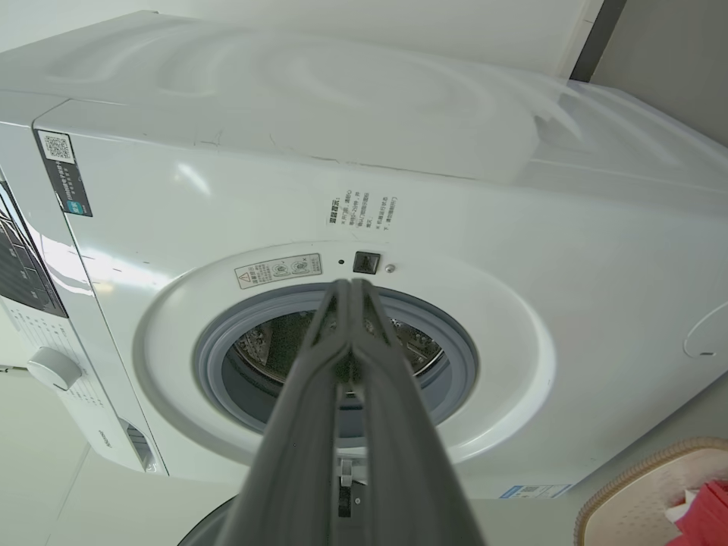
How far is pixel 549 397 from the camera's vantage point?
46.1 centimetres

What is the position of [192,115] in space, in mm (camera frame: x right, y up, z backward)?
(-130, 120, -275)

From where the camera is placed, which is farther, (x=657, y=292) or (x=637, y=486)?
(x=637, y=486)

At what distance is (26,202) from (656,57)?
0.887 metres

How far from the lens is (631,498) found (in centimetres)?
45.2

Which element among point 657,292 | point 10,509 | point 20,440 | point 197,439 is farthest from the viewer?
point 20,440

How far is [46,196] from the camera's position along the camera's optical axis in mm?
264

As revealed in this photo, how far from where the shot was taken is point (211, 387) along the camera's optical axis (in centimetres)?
46.2

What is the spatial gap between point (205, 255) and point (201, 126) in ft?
0.332

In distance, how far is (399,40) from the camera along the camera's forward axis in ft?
2.358

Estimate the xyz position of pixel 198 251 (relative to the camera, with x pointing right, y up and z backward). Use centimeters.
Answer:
(-13.6, 1.8, -29.9)

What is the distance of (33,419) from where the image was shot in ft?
3.345

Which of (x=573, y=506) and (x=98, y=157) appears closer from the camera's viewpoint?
(x=98, y=157)

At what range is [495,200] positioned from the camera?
27.9 centimetres

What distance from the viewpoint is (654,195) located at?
0.990 feet

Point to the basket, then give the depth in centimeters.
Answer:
(666, 456), 38.4 centimeters

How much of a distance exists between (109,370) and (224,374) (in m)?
0.128

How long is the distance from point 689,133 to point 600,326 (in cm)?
35.1
